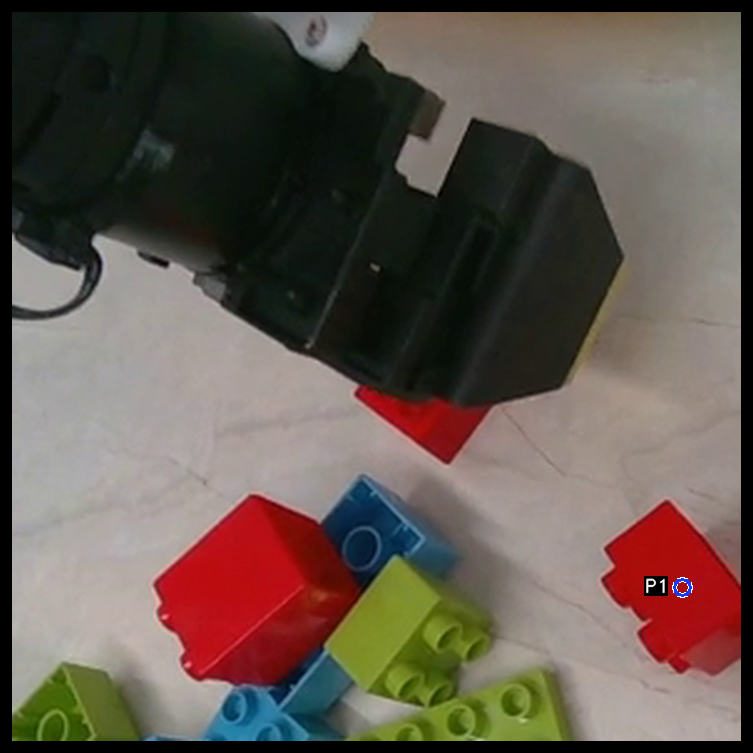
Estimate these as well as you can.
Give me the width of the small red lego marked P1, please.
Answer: From the image, the width of the small red lego marked P1 is estimated at 1.0 inches.
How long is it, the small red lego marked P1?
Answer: Lengthwise, the small red lego marked P1 comes in at around 1.6 inches.
